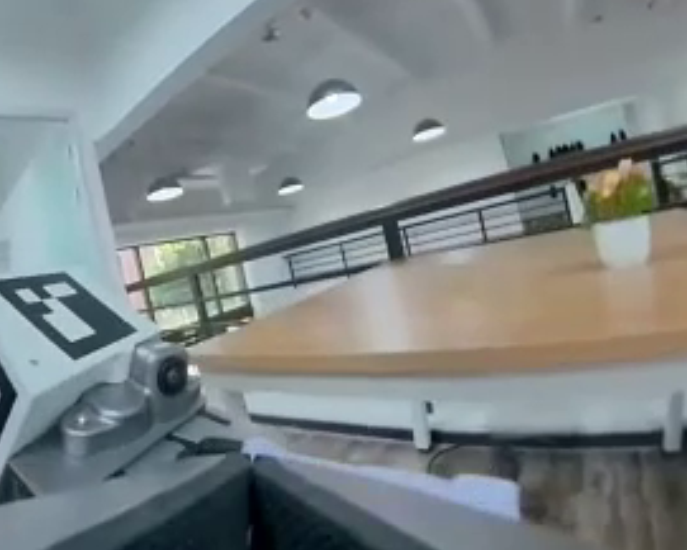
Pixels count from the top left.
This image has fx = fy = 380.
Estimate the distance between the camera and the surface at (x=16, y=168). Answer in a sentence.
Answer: Measured from the camera, the surface at (x=16, y=168) is 2.01m away.
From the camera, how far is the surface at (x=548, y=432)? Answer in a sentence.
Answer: From the look of it, the surface at (x=548, y=432) is 1.32m from the camera.
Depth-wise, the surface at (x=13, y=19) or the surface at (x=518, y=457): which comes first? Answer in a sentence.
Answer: Of the two, the surface at (x=13, y=19) and the surface at (x=518, y=457), the one nearest the camera is the surface at (x=518, y=457).
